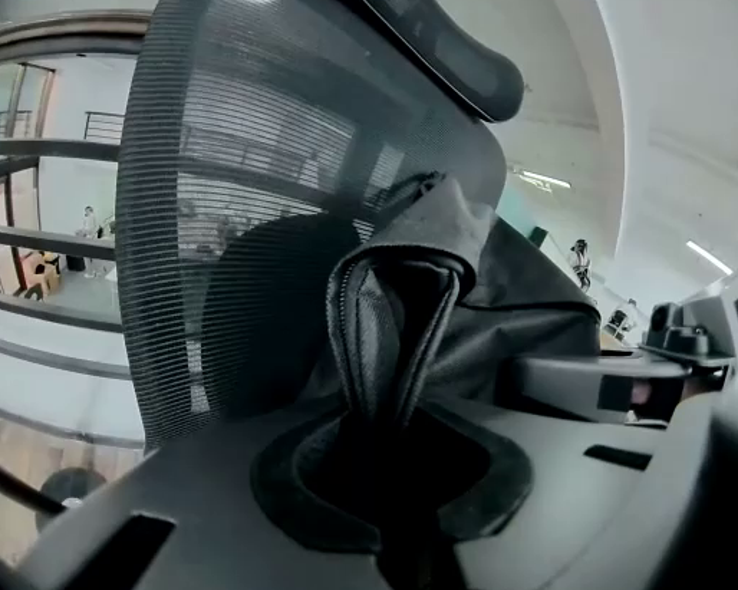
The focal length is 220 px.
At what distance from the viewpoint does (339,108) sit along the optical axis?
15.3cm

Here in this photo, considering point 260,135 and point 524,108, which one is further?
point 524,108

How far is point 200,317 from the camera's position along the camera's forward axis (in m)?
0.14

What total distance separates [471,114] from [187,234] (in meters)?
0.39

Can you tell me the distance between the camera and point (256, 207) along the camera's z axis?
147mm

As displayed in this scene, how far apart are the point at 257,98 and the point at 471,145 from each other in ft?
0.98

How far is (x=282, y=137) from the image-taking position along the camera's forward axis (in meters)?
0.14

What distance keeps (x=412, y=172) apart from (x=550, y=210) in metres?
6.00

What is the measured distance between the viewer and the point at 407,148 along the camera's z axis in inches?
8.25

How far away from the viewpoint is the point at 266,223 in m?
0.15

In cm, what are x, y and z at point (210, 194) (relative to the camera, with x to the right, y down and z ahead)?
(-11.1, -6.8, 12.4)

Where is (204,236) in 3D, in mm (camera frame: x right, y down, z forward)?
(-116, -40, 130)

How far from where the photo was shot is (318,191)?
17.2 cm

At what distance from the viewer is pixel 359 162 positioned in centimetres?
18.5

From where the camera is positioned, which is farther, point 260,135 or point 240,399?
point 240,399

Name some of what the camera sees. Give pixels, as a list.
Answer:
- bag (501, 309)

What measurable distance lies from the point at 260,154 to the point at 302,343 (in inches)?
6.45
